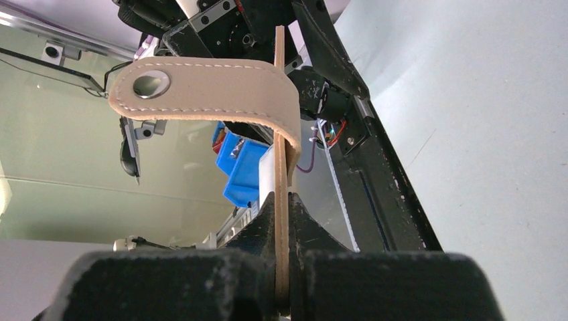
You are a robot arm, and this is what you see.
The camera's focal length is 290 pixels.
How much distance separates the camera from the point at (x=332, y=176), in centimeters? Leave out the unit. 59.6
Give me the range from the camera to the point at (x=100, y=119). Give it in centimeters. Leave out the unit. 127.8
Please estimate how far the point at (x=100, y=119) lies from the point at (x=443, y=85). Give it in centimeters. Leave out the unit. 137.0
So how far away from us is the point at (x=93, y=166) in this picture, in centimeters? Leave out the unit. 146.3
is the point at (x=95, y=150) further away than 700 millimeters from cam yes
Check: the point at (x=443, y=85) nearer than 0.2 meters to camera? no
